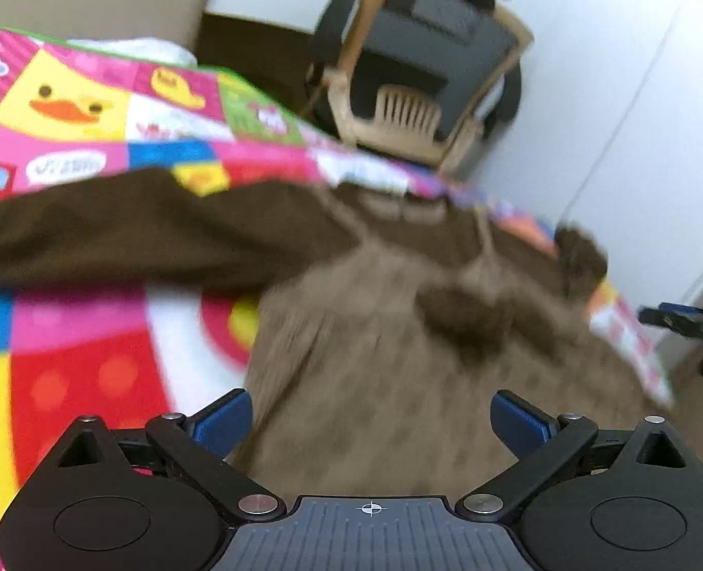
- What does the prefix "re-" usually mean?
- It usually means "again" or "back", as in "rewrite" or "return".
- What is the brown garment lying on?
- It's lying on a colourful surface with cartoon pictures and bright patches.
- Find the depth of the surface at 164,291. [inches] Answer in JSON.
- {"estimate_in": 8.8}
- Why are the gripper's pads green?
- The pads on the gripper are actually blue, not green.
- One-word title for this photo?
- Laundry
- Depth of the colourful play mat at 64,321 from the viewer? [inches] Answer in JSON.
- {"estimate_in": 7.1}
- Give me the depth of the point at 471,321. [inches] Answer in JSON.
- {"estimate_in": 10.0}
